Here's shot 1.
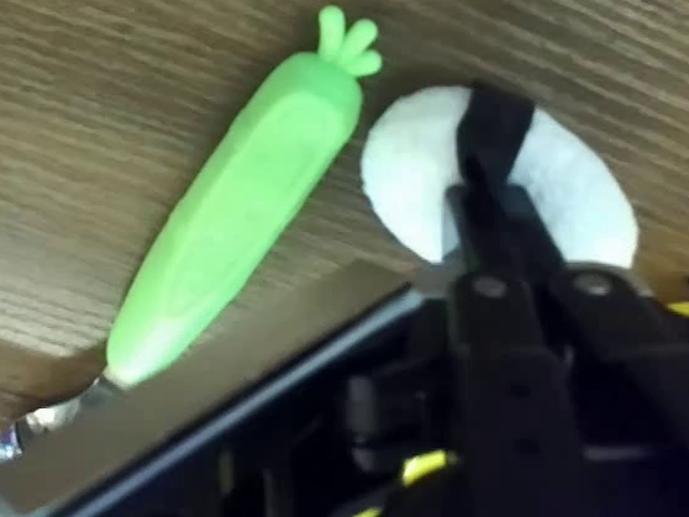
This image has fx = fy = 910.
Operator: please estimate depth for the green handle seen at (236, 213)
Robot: around 7.3 inches
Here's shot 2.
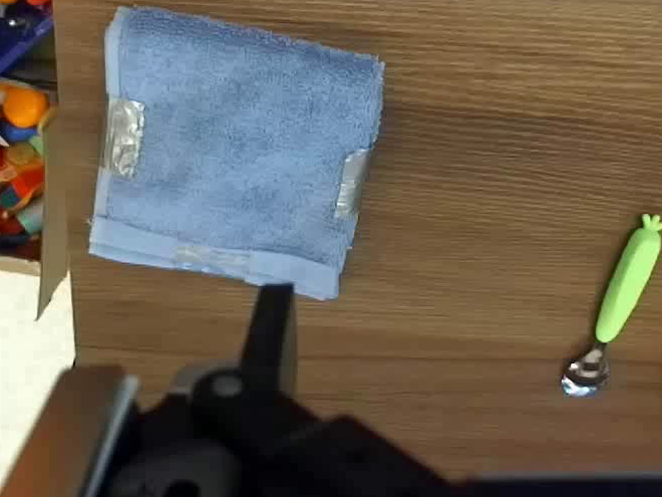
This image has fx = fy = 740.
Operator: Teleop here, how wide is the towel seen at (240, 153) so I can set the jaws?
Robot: around 6.7 inches
